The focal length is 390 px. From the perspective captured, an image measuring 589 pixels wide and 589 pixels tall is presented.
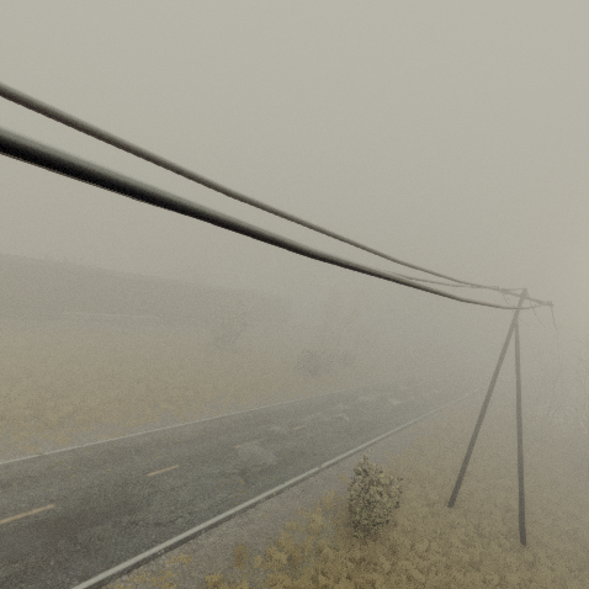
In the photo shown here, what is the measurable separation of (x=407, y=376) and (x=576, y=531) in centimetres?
3150

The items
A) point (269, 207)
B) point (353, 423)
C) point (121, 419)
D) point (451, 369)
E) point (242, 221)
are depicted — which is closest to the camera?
point (242, 221)

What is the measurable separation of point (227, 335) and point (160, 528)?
2653 centimetres

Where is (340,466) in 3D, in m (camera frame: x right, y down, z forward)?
(2.75, 9.82, 22.80)

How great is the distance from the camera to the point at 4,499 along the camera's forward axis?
1467 cm

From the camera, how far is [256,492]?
18.3 metres

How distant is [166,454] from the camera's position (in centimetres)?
1970

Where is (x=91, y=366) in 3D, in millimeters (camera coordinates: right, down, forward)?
(-13943, 5002, 29332)

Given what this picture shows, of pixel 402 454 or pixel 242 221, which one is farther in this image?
pixel 402 454

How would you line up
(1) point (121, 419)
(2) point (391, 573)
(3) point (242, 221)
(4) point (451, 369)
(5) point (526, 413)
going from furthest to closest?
(4) point (451, 369), (5) point (526, 413), (1) point (121, 419), (2) point (391, 573), (3) point (242, 221)

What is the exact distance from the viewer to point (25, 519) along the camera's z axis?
1396 centimetres

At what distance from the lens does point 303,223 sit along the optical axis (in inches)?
178

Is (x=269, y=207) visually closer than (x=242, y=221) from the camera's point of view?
No

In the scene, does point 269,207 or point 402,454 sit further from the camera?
point 402,454

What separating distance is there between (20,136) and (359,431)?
95.8 ft
